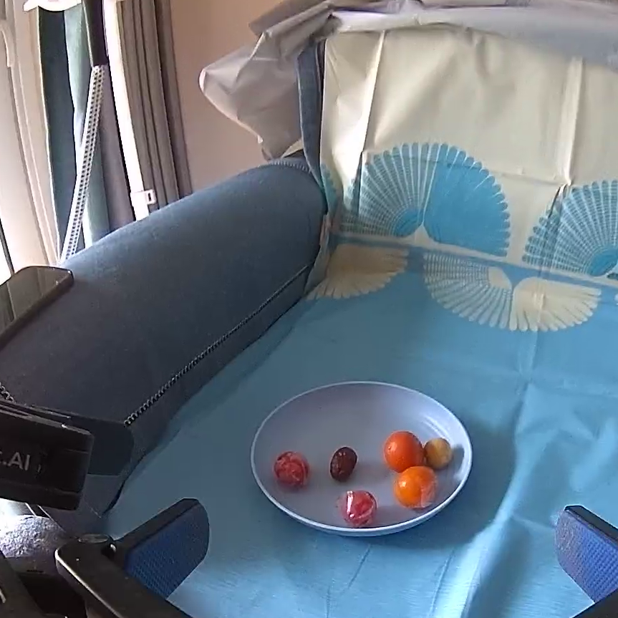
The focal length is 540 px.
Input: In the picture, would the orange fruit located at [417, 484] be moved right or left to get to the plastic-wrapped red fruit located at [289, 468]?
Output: Left.
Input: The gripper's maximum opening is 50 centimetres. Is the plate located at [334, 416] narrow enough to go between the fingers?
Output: Yep.
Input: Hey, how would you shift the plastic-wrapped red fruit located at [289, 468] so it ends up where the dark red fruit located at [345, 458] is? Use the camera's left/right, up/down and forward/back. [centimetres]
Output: Right by 4.6 centimetres, up by 0.7 centimetres, forward by 1.8 centimetres.
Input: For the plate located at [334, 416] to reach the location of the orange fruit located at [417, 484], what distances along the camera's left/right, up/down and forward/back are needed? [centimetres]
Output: Right by 7.6 centimetres, down by 4.9 centimetres, back by 9.7 centimetres.
